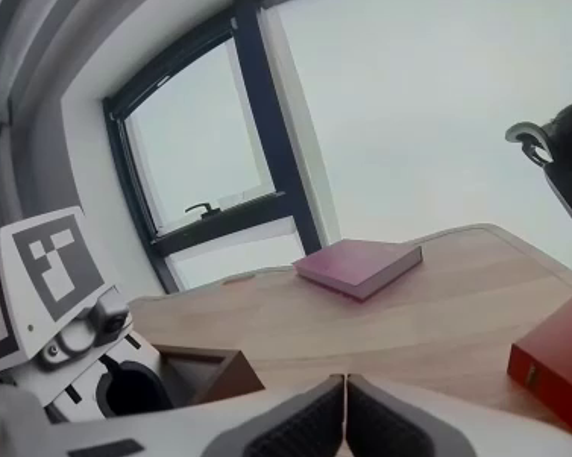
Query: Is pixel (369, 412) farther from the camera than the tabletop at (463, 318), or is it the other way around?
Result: the tabletop at (463, 318)
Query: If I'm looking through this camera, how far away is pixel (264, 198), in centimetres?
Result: 97.1 cm
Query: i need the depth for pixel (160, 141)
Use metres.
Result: 1.165 m
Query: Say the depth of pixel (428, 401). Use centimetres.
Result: 5.6 cm
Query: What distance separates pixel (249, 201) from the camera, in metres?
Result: 1.039 m
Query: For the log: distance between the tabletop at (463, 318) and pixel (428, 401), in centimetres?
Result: 20.7 cm
